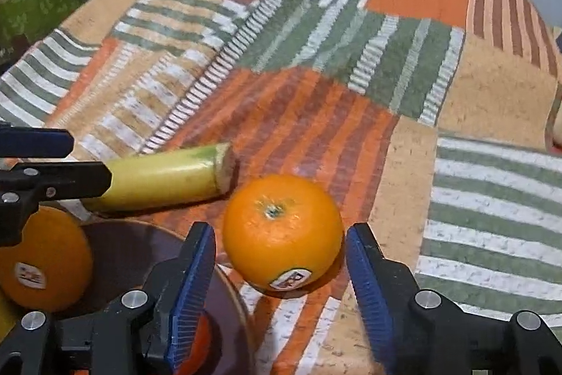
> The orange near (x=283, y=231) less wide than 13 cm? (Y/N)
Y.
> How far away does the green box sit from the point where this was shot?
106.1 cm.
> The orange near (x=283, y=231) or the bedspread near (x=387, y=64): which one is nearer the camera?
The orange.
